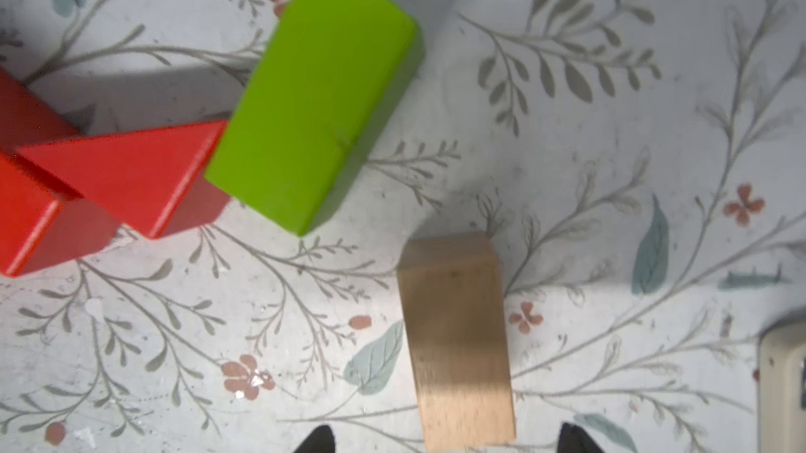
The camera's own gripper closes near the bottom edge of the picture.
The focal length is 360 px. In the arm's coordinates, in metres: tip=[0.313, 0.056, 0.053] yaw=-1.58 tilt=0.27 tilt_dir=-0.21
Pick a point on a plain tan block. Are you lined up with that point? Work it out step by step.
Plain tan block: at (458, 342)
Spot straight below the gripper: (452, 405)
Gap right in the picture ≈ 0.002 m
Gap up in the picture ≈ 0.020 m
Picture right, in the arm's axes = (cos(yaw), sin(yaw)) = (cos(-1.58), sin(-1.58)) = (-0.009, -1.000)
Picture up, in the arm's axes = (-sin(yaw), cos(yaw)) = (1.000, -0.009)
Move = gap right × picture right + gap up × picture up = 0.002 × (-0.009, -1.000) + 0.020 × (1.000, -0.009) = (0.020, -0.002) m
Goal = tip + move = (0.313, 0.056) + (0.020, -0.002) = (0.333, 0.054) m
Length of the move = √(0.020² + (-0.002)²) = 0.02010 m
Lined up (within 0.02 m)? 0.02010 ≥ 0.02, so no
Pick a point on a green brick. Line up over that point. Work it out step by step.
Green brick: at (316, 89)
Spot straight below the gripper: (452, 405)
Gap right in the picture ≈ -0.035 m
Gap up in the picture ≈ 0.086 m
Picture right, in the arm's axes = (cos(yaw), sin(yaw)) = (cos(-1.58), sin(-1.58)) = (-0.009, -1.000)
Picture up, in the arm's axes = (-sin(yaw), cos(yaw)) = (1.000, -0.009)
Move = gap right × picture right + gap up × picture up = -0.035 × (-0.009, -1.000) + 0.086 × (1.000, -0.009) = (0.086, 0.034) m
Goal = tip + move = (0.313, 0.056) + (0.086, 0.034) = (0.399, 0.090) m
Length of the move = √(0.086² + 0.034²) = 0.092 m
Lined up before the move (within 0.02 m)? 0.092 ≥ 0.02, so no
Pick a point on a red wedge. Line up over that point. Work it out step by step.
Red wedge: at (132, 173)
Spot straight below the gripper: (452, 405)
Gap right in the picture ≈ -0.085 m
Gap up in the picture ≈ 0.066 m
Picture right, in the arm's axes = (cos(yaw), sin(yaw)) = (cos(-1.58), sin(-1.58)) = (-0.009, -1.000)
Picture up, in the arm's axes = (-sin(yaw), cos(yaw)) = (1.000, -0.009)
Move = gap right × picture right + gap up × picture up = -0.085 × (-0.009, -1.000) + 0.066 × (1.000, -0.009) = (0.067, 0.084) m
Goal = tip + move = (0.313, 0.056) + (0.067, 0.084) = (0.380, 0.140) m
Length of the move = √(0.067² + 0.084²) = 0.107 m
Lined up before the move (within 0.02 m)? 0.107 ≥ 0.02, so no
